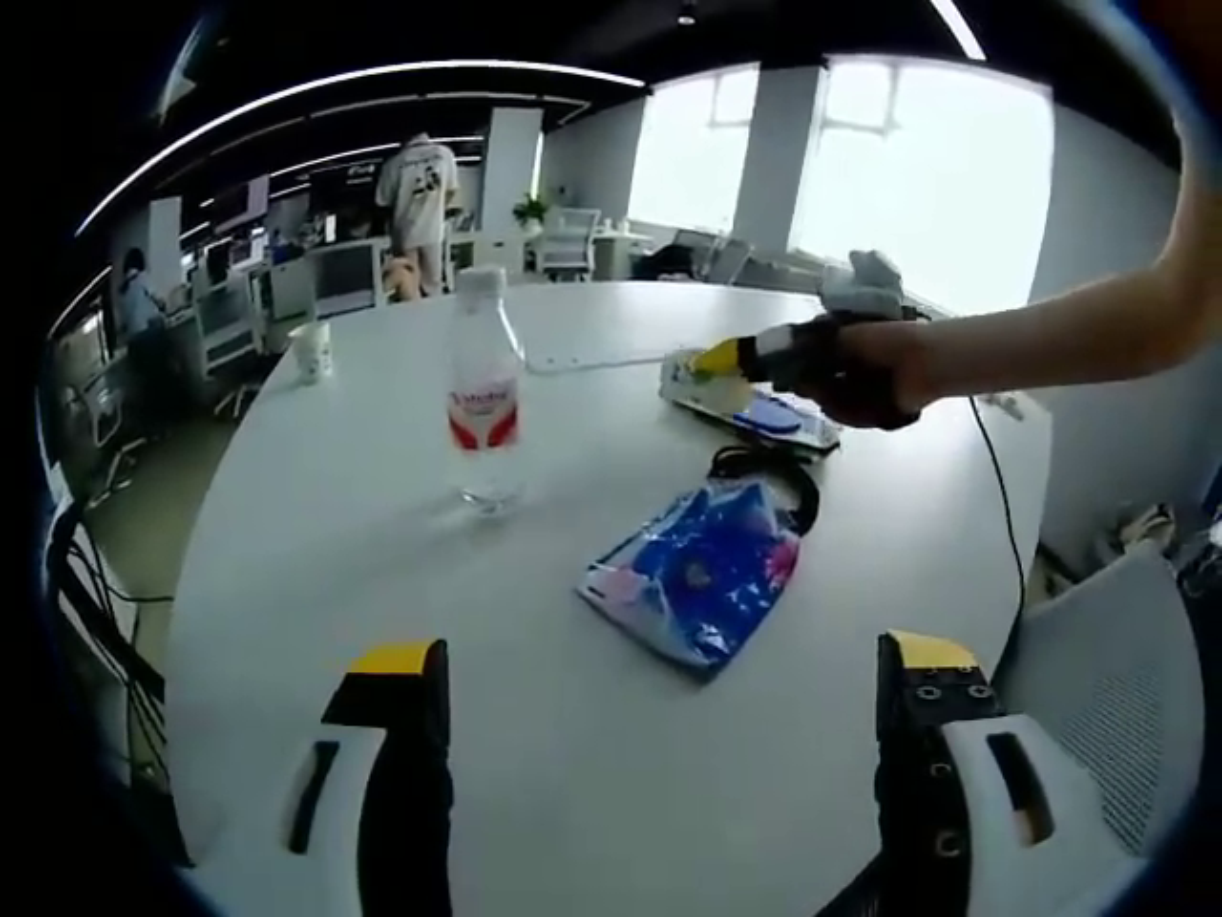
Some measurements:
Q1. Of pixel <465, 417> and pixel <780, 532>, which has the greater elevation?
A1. Pixel <465, 417>

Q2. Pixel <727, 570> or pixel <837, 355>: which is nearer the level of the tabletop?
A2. Pixel <727, 570>

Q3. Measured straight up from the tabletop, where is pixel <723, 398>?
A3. 5.8 cm

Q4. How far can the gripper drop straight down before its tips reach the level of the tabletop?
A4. 9.9 cm

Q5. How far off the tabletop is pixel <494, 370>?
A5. 11.7 cm

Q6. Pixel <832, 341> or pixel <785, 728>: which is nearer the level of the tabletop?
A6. Pixel <785, 728>

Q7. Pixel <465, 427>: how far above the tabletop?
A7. 8.0 cm

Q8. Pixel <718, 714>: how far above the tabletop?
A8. 0.0 cm

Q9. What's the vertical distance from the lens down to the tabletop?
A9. 21.2 cm

